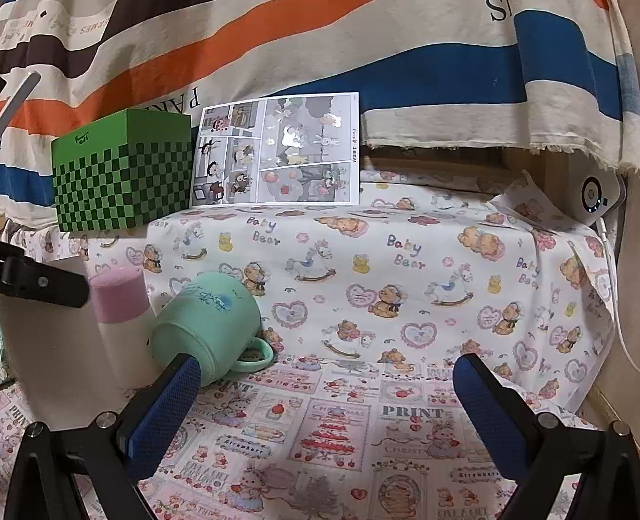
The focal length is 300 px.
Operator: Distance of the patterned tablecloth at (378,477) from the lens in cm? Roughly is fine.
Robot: The patterned tablecloth at (378,477) appears at a camera distance of 17 centimeters.
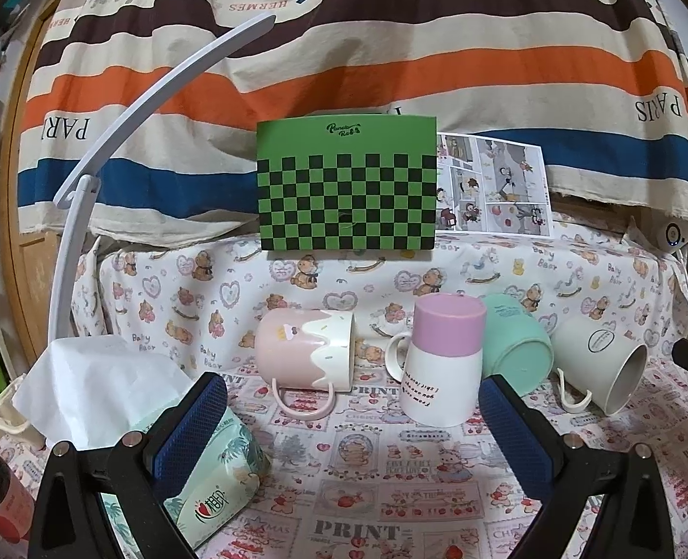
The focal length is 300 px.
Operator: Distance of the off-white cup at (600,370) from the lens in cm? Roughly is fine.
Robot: The off-white cup at (600,370) appears at a camera distance of 20 centimeters.
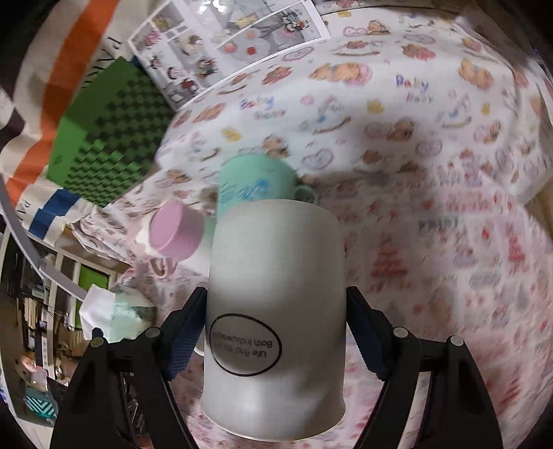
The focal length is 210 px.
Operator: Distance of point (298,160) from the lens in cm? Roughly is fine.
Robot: Point (298,160) appears at a camera distance of 22 centimeters.
